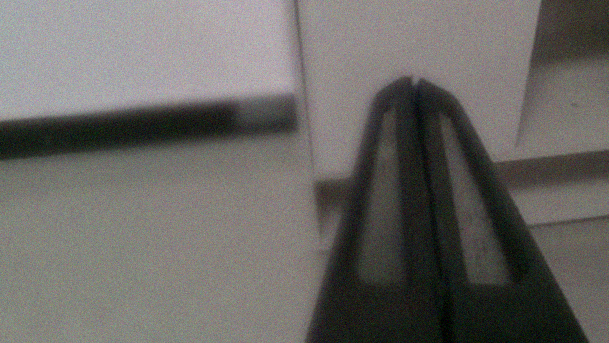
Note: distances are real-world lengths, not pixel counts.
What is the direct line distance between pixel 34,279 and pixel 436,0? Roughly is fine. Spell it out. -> fifty centimetres
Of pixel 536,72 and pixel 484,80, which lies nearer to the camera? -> pixel 484,80
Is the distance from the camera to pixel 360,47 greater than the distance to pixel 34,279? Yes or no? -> no
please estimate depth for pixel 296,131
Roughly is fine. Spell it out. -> seventy-eight centimetres
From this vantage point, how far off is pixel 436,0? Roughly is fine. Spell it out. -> forty-five centimetres
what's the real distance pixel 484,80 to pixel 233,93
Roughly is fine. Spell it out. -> thirty-four centimetres
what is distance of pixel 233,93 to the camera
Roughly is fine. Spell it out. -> seventy-four centimetres
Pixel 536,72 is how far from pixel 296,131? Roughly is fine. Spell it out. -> thirty centimetres
